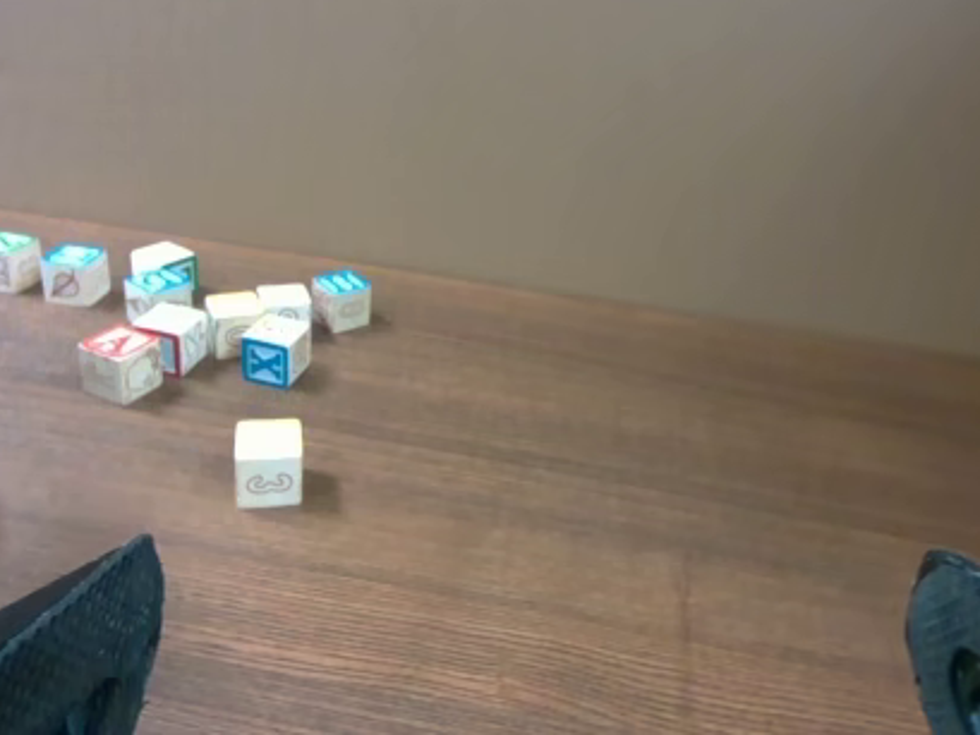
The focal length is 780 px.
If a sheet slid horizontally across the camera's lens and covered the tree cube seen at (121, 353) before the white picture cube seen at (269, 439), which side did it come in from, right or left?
left
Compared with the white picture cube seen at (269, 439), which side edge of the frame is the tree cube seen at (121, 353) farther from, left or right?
right
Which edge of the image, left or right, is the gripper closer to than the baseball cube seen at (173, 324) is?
right
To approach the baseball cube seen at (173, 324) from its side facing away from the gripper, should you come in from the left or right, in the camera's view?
left
